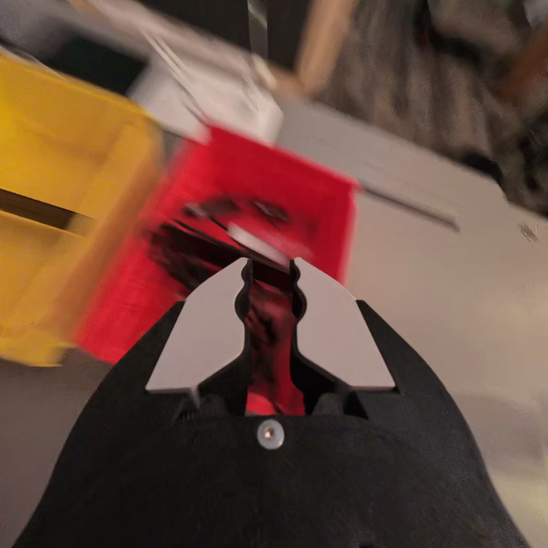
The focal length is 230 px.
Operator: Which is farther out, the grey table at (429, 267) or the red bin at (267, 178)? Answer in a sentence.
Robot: I'd go with the grey table.
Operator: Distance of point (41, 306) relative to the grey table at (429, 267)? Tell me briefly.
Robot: About 525 millimetres.
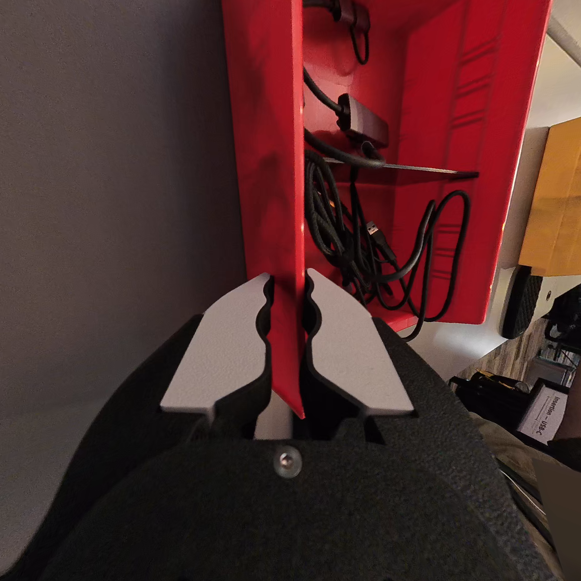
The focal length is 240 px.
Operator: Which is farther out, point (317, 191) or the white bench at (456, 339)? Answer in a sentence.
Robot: I'd go with the white bench at (456, 339).
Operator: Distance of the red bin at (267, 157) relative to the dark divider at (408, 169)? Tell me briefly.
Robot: About 116 millimetres.
